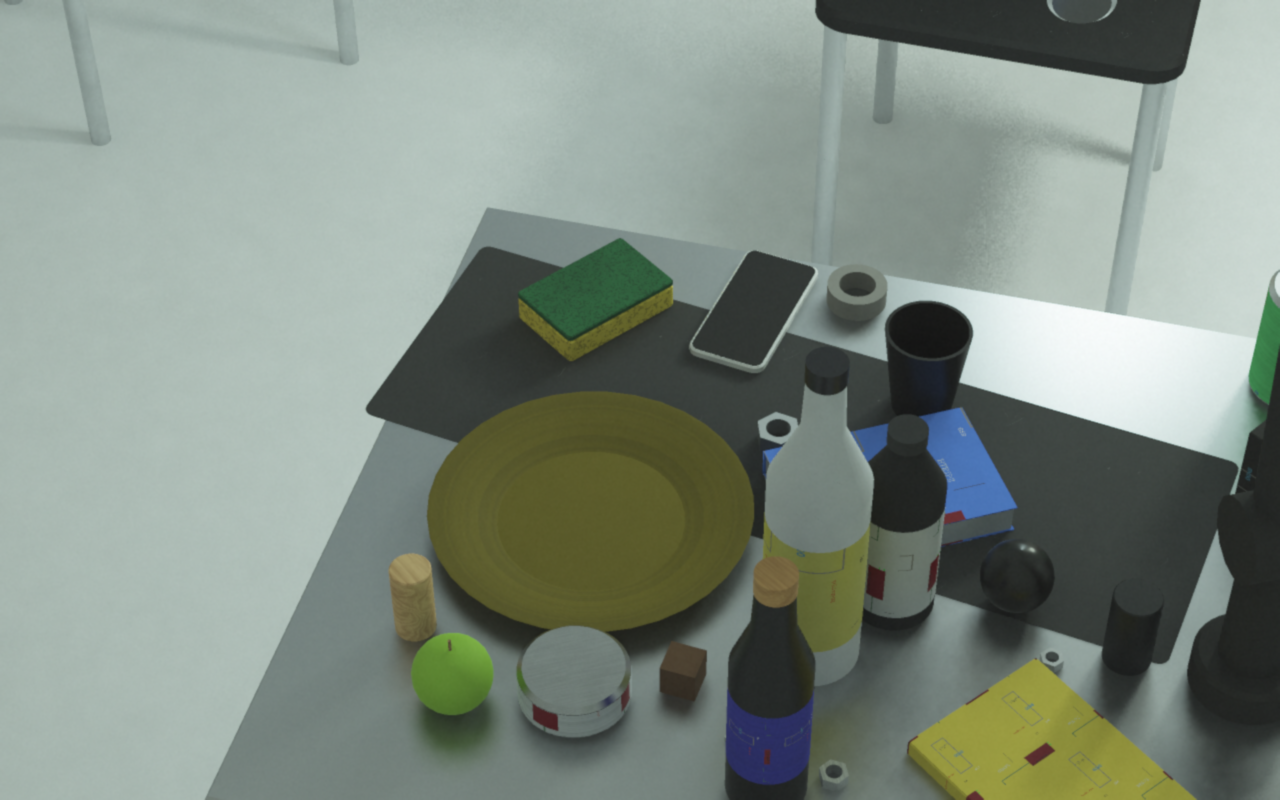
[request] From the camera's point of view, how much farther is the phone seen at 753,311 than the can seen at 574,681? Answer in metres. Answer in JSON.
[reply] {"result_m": 0.32}
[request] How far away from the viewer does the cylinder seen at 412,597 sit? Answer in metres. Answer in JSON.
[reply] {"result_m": 1.87}
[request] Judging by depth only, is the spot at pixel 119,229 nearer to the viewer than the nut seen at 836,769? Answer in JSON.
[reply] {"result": false}
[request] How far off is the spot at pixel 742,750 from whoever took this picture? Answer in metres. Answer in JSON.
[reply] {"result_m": 1.74}
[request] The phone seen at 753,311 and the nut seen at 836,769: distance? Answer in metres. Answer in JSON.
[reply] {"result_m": 0.49}
